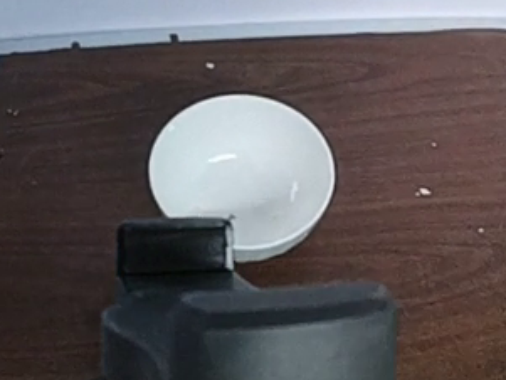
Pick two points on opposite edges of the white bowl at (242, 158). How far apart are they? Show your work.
Real span ≈ 12.2 cm
Opposite edges: (166, 122), (320, 218)
Span in pixels = sqrt((320 - 166)^2 + (218 - 122)^2) = 181 px
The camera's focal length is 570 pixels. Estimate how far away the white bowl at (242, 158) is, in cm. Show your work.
Distance from the camera = focal length * real span / span in pixels = 570 * 12.2 / 181 = 38.4 cm
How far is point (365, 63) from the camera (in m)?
0.50
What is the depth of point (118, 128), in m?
0.47
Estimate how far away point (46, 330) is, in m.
0.36
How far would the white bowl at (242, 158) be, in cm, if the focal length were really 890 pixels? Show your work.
Distance from the camera = focal length * real span / span in pixels = 890 * 12.2 / 181 = 60.0 cm
